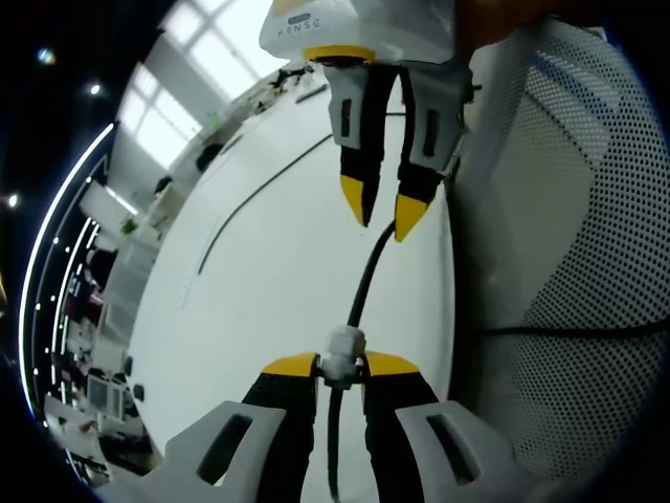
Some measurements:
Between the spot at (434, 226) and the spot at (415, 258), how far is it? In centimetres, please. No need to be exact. About 5cm.
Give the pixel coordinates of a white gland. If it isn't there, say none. (340, 351)
